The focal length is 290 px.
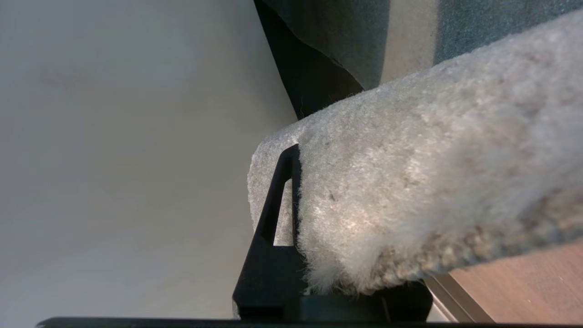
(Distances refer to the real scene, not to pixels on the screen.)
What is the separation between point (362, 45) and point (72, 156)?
299mm

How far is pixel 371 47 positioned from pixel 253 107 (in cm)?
16.0

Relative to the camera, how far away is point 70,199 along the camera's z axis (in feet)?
0.71

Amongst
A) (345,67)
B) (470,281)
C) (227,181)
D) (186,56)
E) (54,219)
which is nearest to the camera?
(186,56)

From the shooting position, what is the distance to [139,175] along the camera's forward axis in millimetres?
237

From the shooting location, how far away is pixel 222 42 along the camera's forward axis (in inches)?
7.86

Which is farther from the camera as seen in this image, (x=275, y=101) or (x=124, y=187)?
(x=275, y=101)

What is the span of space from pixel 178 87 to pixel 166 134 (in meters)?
0.04

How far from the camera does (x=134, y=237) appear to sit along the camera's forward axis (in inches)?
11.30

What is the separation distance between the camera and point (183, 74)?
199mm

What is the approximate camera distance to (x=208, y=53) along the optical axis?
7.83 inches

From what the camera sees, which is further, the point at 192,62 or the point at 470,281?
the point at 470,281

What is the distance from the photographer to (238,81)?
0.23m

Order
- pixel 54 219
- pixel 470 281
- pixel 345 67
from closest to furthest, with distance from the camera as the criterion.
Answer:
pixel 54 219 < pixel 345 67 < pixel 470 281

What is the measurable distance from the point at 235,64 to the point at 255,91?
0.03 meters

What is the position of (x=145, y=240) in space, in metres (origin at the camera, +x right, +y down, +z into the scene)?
(-0.151, 0.076, 0.302)

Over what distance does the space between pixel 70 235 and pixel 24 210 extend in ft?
0.16

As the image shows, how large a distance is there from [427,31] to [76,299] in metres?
0.42

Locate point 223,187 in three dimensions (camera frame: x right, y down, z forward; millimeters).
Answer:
(-74, 23, 317)

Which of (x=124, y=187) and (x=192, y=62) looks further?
(x=124, y=187)

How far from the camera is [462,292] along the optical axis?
0.63m

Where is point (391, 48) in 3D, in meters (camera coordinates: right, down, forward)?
(0.102, -0.120, 0.299)

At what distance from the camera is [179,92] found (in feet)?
0.68
